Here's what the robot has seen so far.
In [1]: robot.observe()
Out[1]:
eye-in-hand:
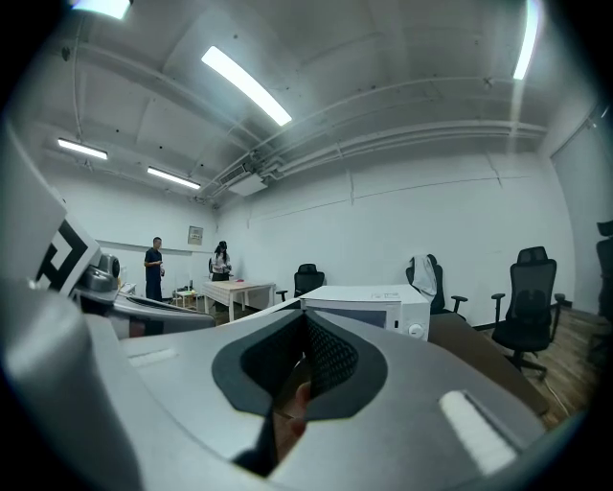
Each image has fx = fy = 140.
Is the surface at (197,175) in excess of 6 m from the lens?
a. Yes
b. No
b. No
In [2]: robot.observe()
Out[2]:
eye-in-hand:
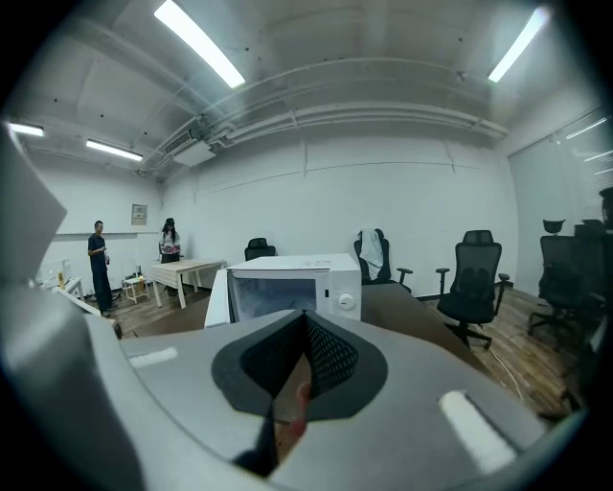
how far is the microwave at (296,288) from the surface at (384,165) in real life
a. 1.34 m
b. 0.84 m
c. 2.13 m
c. 2.13 m
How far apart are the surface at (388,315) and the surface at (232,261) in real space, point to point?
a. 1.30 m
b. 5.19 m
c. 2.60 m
c. 2.60 m
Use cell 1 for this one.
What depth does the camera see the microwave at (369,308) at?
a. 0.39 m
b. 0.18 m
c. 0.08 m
a. 0.39 m
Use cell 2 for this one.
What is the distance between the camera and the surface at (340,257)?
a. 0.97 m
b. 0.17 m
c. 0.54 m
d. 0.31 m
c. 0.54 m
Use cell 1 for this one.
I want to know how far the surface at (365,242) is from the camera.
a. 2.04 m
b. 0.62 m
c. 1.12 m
a. 2.04 m
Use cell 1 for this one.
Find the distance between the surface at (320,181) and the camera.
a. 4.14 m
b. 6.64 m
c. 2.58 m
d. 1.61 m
c. 2.58 m
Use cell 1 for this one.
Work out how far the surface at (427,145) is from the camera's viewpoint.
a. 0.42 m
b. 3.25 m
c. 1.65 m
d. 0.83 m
c. 1.65 m
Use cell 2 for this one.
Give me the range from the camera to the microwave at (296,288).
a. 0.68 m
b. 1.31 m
a. 0.68 m
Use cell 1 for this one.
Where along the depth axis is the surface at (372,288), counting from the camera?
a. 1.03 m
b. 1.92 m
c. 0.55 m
c. 0.55 m
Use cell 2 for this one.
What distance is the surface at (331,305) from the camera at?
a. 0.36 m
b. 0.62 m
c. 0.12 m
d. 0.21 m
a. 0.36 m
